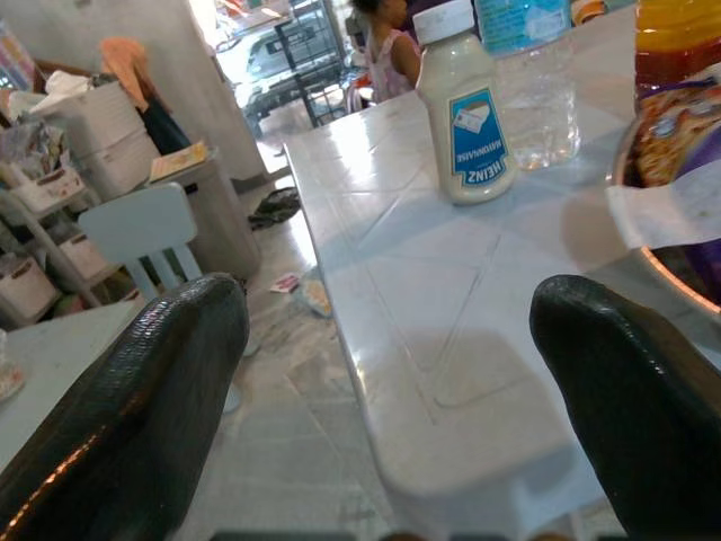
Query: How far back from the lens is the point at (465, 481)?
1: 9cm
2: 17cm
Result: 2
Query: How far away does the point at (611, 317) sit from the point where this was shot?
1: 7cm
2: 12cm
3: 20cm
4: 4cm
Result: 1
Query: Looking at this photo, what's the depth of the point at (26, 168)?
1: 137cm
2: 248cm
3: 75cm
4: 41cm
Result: 1
